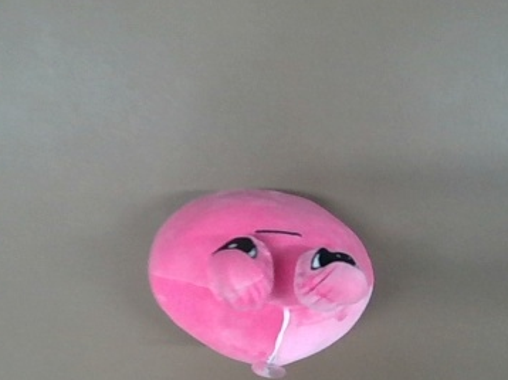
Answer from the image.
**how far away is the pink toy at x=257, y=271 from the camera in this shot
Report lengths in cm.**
roughly 35.4cm

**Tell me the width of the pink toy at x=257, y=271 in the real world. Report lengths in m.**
roughly 0.172m

